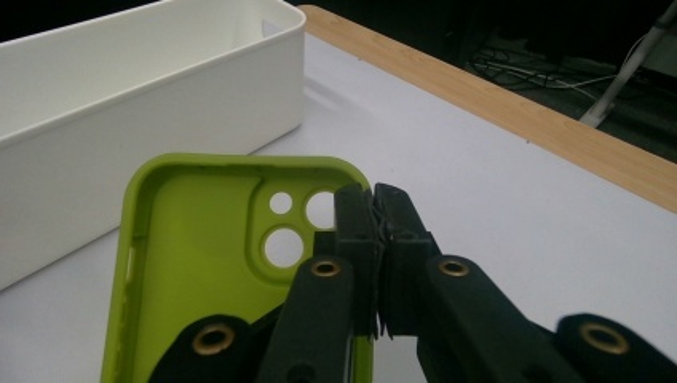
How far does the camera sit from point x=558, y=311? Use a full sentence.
In this image, the depth of point x=558, y=311 is roughly 211 mm.
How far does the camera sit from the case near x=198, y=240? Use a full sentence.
In this image, the depth of the case near x=198, y=240 is roughly 93 mm.
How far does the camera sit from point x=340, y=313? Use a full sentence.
In this image, the depth of point x=340, y=313 is roughly 57 mm.
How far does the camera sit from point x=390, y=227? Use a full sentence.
In this image, the depth of point x=390, y=227 is roughly 81 mm.
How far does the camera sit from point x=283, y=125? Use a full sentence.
In this image, the depth of point x=283, y=125 is roughly 295 mm.
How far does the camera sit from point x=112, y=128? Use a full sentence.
In this image, the depth of point x=112, y=128 is roughly 191 mm.
